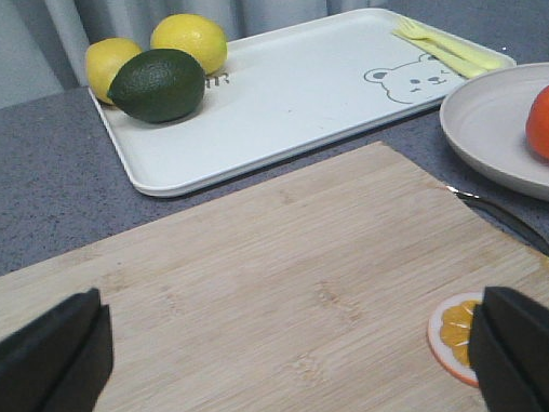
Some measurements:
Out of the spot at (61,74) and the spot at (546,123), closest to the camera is the spot at (546,123).
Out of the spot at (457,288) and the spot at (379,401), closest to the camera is the spot at (379,401).
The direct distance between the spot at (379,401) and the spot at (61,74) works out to 51 cm.
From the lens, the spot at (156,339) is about 28 cm away.
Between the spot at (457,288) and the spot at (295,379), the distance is 10 cm.
